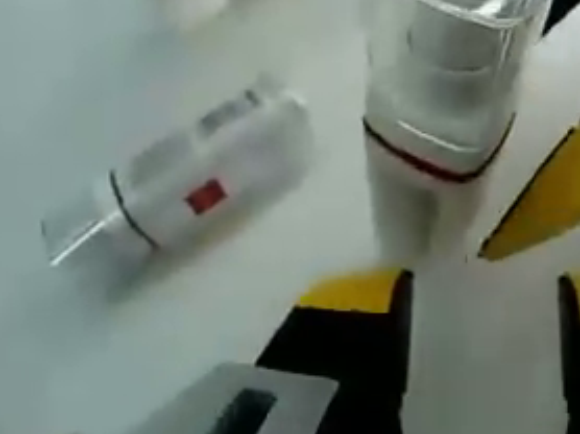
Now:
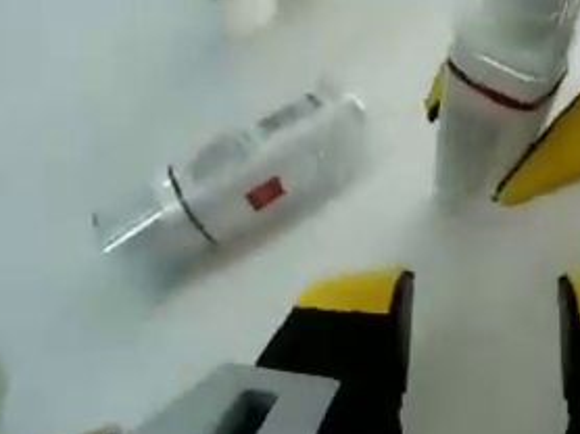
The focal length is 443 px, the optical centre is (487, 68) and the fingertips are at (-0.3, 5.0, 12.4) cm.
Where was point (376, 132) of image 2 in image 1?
[318, 128]
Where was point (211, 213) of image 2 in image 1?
[153, 220]
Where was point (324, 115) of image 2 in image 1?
[263, 114]
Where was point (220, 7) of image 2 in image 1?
[160, 3]
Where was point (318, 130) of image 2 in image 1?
[257, 130]
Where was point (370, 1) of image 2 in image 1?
out of view
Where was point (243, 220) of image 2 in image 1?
[185, 225]
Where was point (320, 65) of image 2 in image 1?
[262, 60]
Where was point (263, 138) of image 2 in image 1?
[202, 140]
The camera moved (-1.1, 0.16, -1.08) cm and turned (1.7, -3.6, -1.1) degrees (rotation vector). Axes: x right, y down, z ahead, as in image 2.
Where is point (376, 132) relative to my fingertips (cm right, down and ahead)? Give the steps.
In image 1: (318, 128)
Lens distortion: too large to triangulate
Depth ≈ 19.1 cm
Right of the camera = (x − centre x) × depth ÷ focal length = (376 − 487) × 19.1 ÷ 443 = -4.8 cm
Down from the camera = (y − centre y) × depth ÷ focal length = (132 − 68) × 19.1 ÷ 443 = 2.8 cm
Offset = (right, down, depth) − fingertips = (-4.8, 2.8, 19.1) − (-0.3, 5.0, 12.4) = (-4.5, -2.2, 6.7) cm
Would the fingertips close on that exact spot? no
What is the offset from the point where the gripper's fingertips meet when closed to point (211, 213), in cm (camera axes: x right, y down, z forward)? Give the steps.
In image 1: (153, 220)
Lens distortion: too large to triangulate
Depth ≈ 13.0 cm
Right of the camera ≈ -9.9 cm
Down from the camera ≈ 5.2 cm
Offset = (right, down, depth) − fingertips = (-9.9, 5.2, 13.0) − (-0.3, 5.0, 12.4) = (-9.6, 0.2, 0.6) cm
Would the fingertips close on that exact spot? no
